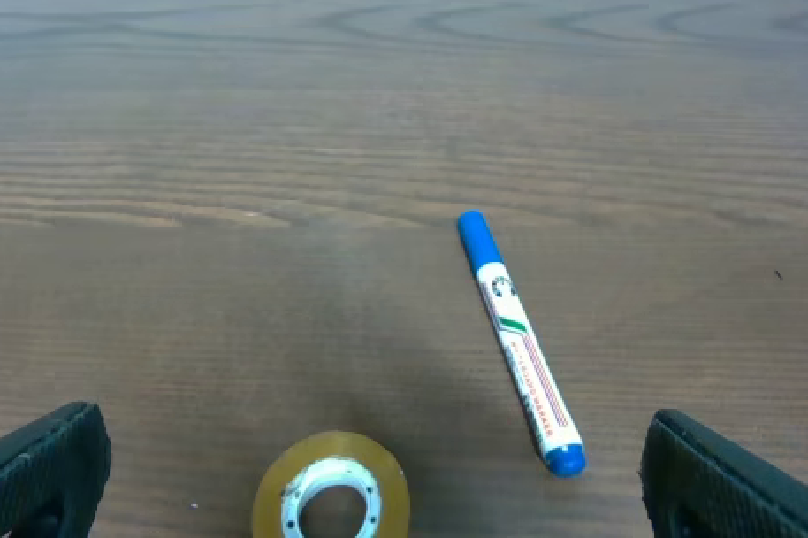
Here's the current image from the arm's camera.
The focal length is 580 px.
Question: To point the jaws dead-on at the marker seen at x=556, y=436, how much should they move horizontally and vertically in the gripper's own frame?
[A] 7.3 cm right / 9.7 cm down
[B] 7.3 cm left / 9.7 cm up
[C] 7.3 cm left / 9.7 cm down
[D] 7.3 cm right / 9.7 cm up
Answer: A

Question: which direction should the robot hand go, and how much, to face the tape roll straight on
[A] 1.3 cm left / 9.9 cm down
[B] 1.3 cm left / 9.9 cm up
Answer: A

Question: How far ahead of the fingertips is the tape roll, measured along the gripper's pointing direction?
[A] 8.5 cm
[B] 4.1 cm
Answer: A

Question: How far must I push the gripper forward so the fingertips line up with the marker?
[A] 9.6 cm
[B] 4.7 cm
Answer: A

